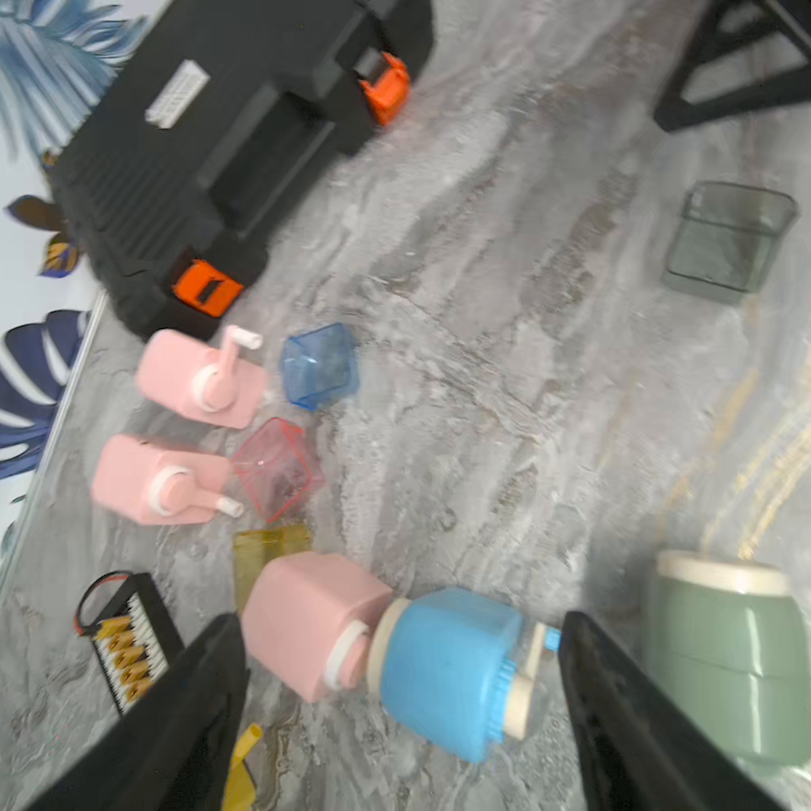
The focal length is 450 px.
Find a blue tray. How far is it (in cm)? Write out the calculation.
Location: (320, 366)
Edge pixels: (310, 331), (331, 404)
Size in the image = √((331 − 310)² + (404 − 331)²) = 76 px
Actual size ≈ 6.5 cm
Distance from the camera = focal length × actual size / size in the image = 450 × 6.5 / 76 = 38.5 cm
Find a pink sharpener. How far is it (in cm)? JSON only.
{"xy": [309, 616], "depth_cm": 26.0}
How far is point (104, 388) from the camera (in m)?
0.493
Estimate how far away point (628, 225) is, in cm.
31.3
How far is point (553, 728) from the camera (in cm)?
26.9
